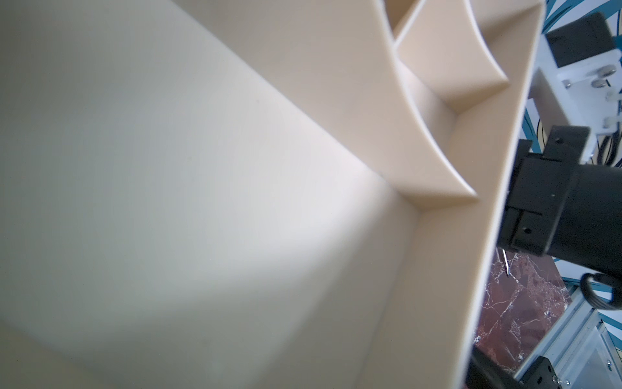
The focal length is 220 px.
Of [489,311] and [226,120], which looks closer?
[226,120]

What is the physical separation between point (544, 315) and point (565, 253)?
1.602 ft

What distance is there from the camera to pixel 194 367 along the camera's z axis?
0.067 metres

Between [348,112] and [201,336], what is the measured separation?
8.4 centimetres

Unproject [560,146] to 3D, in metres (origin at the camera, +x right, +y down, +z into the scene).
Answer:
(0.136, -0.024, 0.118)

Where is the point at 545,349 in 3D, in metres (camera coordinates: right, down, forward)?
(0.447, 0.277, 0.412)

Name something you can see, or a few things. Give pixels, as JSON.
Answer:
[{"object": "beige organizer", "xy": [201, 169]}]

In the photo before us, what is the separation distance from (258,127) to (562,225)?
170 millimetres

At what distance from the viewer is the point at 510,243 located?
0.409 feet

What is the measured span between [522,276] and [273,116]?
596 millimetres

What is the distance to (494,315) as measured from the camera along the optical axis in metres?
0.391

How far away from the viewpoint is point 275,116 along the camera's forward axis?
3.04 inches

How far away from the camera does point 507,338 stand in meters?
0.390

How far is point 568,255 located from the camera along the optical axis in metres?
0.125

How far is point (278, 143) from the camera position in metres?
0.077

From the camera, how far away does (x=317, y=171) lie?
8.3 centimetres

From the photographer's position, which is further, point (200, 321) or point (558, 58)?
point (558, 58)

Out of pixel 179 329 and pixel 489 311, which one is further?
pixel 489 311
